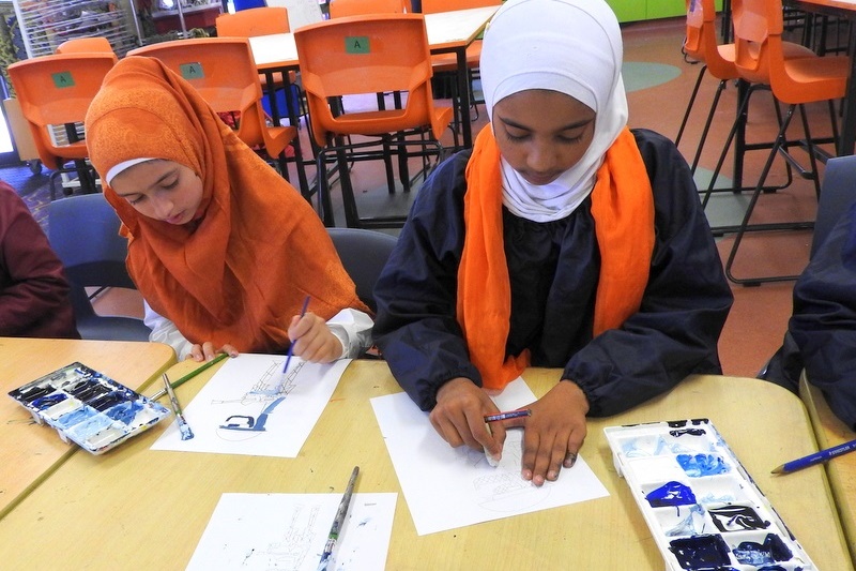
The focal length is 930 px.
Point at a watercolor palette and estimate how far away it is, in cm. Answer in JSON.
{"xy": [702, 500], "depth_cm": 92.9}
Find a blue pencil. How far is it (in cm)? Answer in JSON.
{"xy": [290, 348], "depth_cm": 121.7}
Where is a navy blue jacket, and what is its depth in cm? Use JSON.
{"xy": [560, 294], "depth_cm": 123.2}
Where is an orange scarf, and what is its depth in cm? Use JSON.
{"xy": [229, 222], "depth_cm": 139.4}
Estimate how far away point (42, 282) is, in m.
1.619
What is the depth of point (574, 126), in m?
1.103
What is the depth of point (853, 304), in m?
1.113
